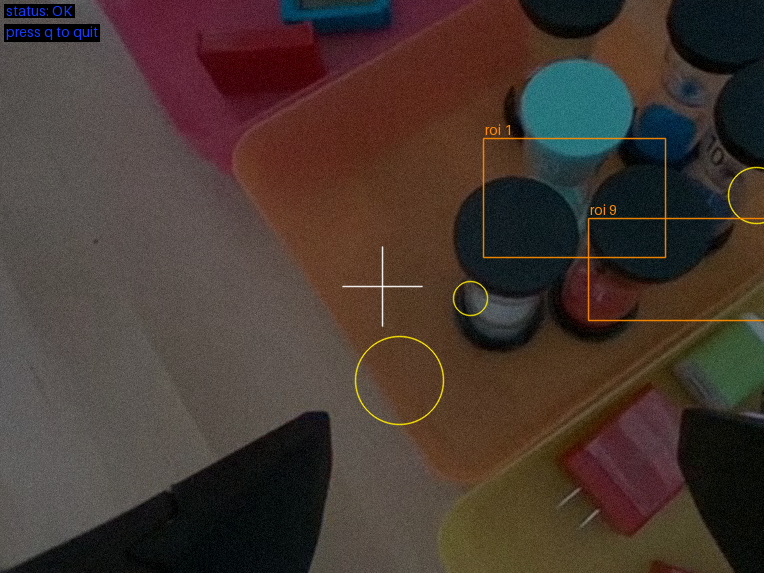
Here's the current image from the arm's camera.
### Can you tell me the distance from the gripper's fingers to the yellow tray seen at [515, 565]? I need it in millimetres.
208mm

